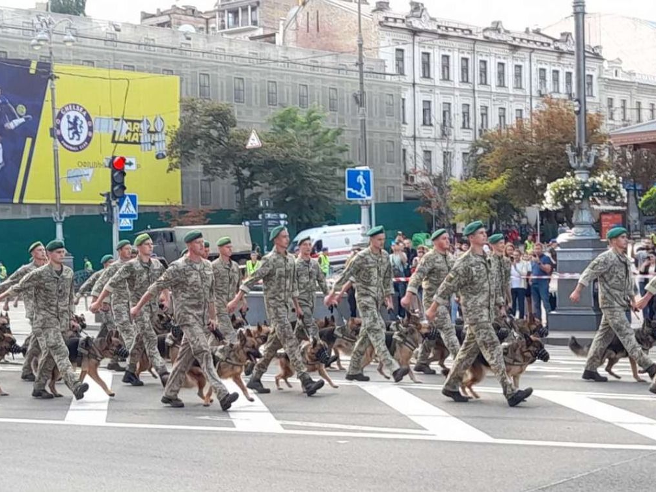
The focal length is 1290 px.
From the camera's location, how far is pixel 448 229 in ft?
217

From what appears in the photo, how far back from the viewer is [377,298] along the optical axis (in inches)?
615

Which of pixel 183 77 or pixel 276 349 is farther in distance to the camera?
pixel 183 77

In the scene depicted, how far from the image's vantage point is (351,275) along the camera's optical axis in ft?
50.9

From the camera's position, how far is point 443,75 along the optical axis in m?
77.4

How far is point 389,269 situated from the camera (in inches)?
628

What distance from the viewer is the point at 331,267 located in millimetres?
45252

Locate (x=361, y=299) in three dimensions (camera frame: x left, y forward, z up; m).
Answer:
(-0.41, 15.60, -0.64)

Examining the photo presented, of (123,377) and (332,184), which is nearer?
(123,377)

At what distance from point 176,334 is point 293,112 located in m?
51.2

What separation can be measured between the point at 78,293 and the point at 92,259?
39.0m

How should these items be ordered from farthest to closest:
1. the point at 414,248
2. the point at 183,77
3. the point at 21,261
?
1. the point at 183,77
2. the point at 21,261
3. the point at 414,248

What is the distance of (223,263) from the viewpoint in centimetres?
1846

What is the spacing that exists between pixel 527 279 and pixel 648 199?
32405 millimetres

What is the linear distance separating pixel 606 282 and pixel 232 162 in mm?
47351

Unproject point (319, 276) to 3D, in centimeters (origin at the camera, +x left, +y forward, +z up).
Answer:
(11, 1680, -40)

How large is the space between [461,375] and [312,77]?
5835 centimetres

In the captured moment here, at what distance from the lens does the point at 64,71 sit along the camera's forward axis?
198ft

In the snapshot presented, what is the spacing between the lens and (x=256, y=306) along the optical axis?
88.7 ft

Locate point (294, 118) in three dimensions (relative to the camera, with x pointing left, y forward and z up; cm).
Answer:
(168, 6443, 641)

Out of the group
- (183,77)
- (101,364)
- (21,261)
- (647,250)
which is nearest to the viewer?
(101,364)

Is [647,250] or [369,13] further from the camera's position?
[369,13]

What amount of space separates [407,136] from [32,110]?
24883mm
